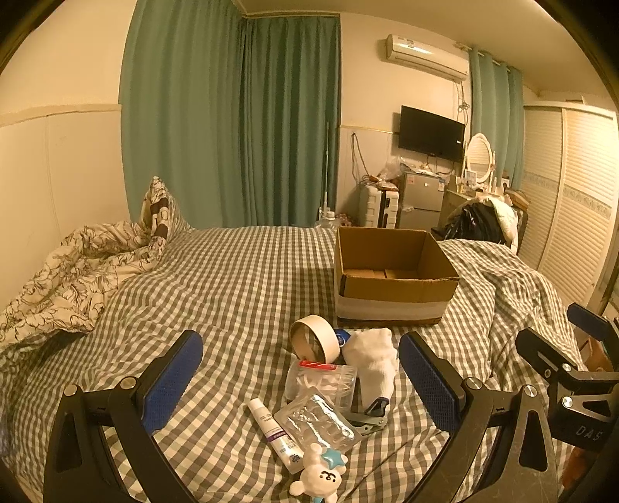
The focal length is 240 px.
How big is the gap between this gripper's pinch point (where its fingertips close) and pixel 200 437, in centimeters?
18.6

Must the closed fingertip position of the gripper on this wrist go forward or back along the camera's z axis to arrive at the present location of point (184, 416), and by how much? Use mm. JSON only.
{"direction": "forward", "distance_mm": 64}

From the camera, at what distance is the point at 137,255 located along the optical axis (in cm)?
48.9

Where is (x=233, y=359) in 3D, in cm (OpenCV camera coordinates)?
(-10.3, 14.5, 33.4)

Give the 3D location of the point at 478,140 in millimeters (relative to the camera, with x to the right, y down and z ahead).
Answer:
(1769, -1237, 1629)

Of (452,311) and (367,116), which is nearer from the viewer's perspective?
(452,311)

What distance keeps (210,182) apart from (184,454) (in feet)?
5.002

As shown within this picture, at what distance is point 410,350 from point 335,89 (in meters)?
2.313

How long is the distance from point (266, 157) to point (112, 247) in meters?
1.836

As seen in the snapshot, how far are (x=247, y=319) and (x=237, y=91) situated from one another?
2136 mm

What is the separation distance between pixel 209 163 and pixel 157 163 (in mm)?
541

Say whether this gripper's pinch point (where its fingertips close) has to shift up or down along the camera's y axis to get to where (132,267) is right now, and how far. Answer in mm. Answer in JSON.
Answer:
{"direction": "up", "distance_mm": 28}

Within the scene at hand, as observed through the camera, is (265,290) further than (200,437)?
Yes

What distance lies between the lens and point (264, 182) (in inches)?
85.28

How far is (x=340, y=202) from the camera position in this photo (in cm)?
219.2

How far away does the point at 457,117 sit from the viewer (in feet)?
5.386

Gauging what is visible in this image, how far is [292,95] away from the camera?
179.1 centimetres

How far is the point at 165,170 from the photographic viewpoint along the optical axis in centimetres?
93.7

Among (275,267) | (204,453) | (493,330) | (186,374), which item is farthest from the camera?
(275,267)

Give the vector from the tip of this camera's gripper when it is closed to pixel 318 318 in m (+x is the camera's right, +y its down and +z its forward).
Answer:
(0.026, 0.042, 0.206)

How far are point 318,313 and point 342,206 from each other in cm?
192.1

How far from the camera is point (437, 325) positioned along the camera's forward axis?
39.1cm

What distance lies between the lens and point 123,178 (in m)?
0.619

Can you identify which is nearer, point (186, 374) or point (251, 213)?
point (186, 374)

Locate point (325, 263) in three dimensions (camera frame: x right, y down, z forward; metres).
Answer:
(0.058, -0.003, 0.567)

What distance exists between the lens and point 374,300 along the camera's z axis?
1.186 feet

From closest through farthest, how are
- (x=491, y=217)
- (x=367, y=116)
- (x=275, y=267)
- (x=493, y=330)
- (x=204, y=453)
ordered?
(x=204, y=453)
(x=493, y=330)
(x=275, y=267)
(x=491, y=217)
(x=367, y=116)
